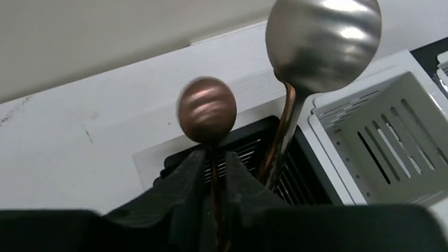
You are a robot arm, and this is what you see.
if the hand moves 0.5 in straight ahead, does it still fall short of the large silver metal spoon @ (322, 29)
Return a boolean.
True
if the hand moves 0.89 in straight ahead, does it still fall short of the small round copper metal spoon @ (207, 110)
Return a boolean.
False
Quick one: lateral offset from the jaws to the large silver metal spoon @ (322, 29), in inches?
Right 1.8 in
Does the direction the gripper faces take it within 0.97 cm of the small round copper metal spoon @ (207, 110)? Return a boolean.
False
